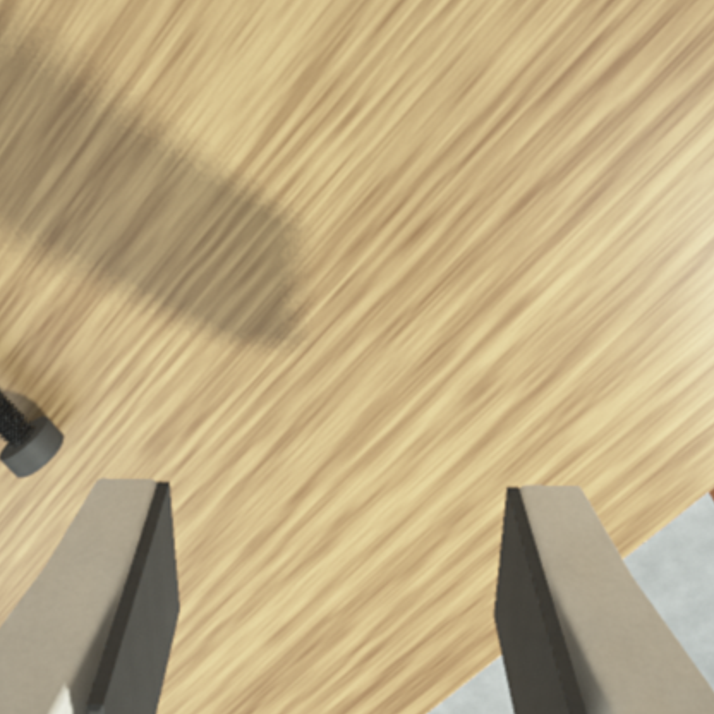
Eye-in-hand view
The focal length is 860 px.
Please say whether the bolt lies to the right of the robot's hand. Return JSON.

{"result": false}

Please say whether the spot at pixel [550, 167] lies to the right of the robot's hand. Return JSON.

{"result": true}

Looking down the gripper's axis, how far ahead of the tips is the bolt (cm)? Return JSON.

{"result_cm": 3.5}

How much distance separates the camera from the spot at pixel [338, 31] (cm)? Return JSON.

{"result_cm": 13.7}

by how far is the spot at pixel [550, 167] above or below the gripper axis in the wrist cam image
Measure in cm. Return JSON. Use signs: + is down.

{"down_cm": -4.6}

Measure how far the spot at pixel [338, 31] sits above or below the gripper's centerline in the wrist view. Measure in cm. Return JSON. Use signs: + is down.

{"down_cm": -6.8}

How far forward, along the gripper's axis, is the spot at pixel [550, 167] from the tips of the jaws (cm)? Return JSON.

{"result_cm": 4.1}

